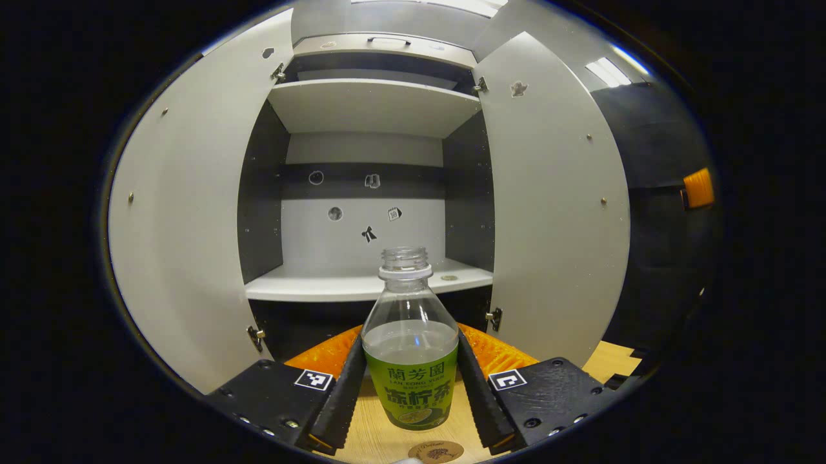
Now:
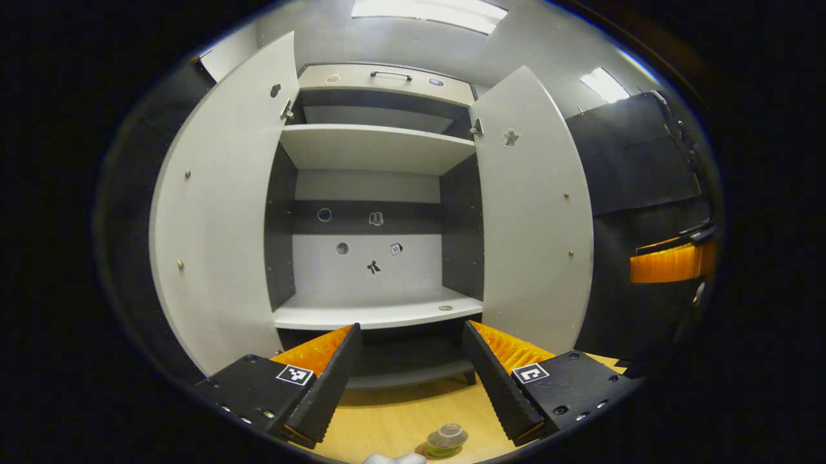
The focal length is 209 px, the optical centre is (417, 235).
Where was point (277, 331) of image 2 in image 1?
[249, 302]
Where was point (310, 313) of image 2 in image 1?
[292, 283]
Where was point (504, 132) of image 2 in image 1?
[511, 85]
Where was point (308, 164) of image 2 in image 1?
[300, 127]
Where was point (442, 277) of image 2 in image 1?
[445, 245]
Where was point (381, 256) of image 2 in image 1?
[377, 222]
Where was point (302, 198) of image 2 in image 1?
[293, 162]
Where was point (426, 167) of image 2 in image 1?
[427, 128]
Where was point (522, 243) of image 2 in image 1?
[539, 197]
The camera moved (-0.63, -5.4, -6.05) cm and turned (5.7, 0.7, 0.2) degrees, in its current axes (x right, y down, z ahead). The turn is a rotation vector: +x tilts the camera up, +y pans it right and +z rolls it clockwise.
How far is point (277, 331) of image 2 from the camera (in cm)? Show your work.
In image 1: (249, 302)
Lens distortion: too large to triangulate
Depth ≈ 29.3 cm
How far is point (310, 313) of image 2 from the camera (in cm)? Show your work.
In image 1: (292, 283)
Lens distortion: too large to triangulate
Depth ≈ 37.2 cm
